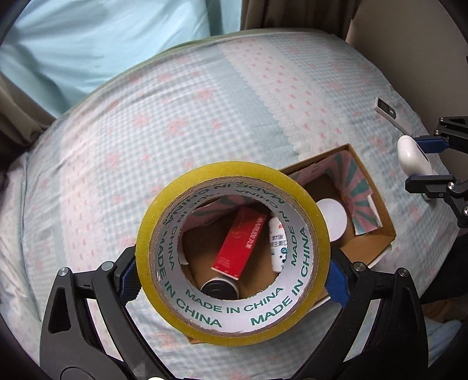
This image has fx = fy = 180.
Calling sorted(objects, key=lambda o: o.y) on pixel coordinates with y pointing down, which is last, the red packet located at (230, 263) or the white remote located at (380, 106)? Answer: the red packet
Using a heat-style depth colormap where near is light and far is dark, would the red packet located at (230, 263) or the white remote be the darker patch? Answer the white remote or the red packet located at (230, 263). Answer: the white remote
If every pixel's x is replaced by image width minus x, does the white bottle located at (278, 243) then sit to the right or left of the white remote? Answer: right
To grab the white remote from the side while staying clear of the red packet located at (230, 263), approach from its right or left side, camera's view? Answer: right
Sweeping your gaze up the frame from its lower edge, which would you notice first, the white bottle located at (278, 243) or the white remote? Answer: the white bottle
